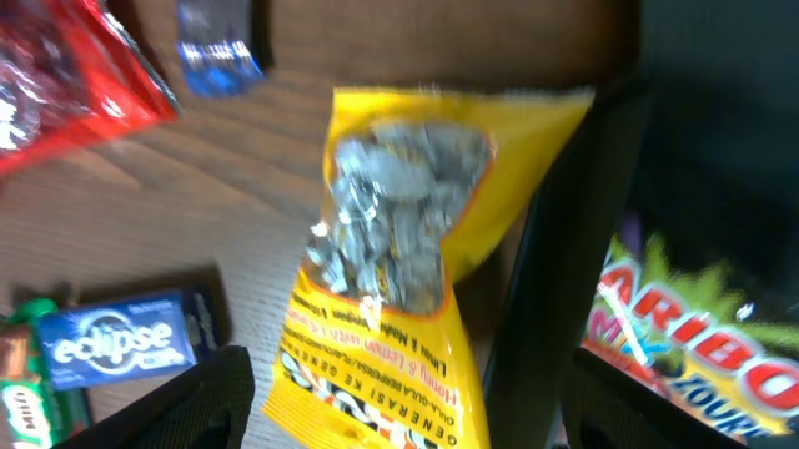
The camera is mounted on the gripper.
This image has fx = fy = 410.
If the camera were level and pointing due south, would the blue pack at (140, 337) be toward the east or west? east
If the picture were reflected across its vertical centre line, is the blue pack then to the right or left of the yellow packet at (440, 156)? right
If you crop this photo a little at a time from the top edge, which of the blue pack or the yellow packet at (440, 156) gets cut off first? the yellow packet
